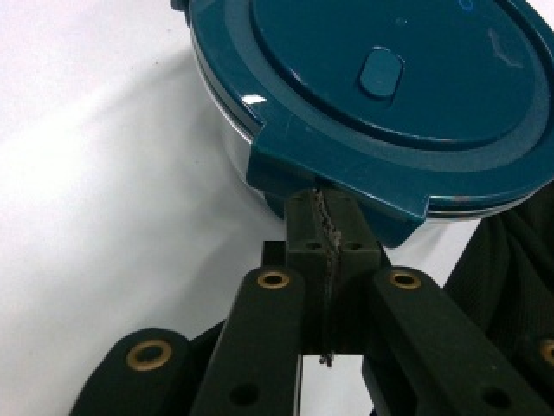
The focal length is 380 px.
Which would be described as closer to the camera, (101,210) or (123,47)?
(101,210)

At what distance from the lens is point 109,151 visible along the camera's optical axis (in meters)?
0.164

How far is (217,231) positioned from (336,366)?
0.231 feet

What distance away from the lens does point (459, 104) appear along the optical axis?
0.111 metres

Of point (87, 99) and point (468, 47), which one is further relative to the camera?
point (87, 99)

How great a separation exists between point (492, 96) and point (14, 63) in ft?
0.670

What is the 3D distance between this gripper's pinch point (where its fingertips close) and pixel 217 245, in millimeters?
55

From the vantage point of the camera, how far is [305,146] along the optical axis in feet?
0.316

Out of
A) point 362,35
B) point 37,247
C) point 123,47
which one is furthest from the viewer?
point 123,47

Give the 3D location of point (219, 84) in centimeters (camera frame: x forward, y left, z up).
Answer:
(10.0, 1.6, 3.3)

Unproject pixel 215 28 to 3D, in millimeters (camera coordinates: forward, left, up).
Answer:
(109, 18, 52)

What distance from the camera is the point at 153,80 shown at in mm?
188

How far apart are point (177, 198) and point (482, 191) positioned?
0.115 metres

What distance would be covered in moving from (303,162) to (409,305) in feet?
0.145

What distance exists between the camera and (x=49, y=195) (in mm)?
150

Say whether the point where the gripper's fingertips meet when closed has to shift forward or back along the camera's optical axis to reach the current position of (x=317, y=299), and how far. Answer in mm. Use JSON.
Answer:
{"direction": "back", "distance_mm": 35}

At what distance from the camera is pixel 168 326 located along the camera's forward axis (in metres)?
0.135

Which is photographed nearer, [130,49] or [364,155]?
[364,155]

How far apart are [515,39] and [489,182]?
0.254 feet

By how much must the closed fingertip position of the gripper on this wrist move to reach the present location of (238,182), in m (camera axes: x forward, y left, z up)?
(0.057, 0.029, 0.018)

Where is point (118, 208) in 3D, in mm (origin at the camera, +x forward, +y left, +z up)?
(153, 64, 0)

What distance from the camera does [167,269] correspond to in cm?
14.5

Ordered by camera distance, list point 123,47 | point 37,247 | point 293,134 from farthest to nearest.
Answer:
point 123,47 > point 37,247 > point 293,134

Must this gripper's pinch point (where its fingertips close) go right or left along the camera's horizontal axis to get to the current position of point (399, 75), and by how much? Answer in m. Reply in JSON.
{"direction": "right", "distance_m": 0.024}

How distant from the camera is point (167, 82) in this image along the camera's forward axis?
7.44 inches

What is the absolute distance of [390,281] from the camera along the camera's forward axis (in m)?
0.071

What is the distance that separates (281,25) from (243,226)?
0.080 meters
